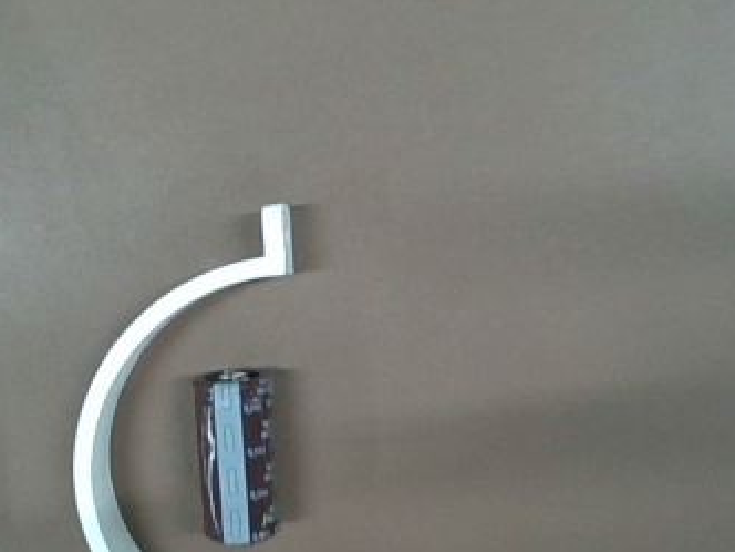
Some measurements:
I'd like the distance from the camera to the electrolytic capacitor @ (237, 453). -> About 0.306 meters
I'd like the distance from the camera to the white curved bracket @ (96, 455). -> About 0.316 meters
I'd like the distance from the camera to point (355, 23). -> About 0.323 meters
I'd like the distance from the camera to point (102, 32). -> About 0.322 meters
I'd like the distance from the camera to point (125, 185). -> About 0.326 meters
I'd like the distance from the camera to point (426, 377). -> About 0.334 meters
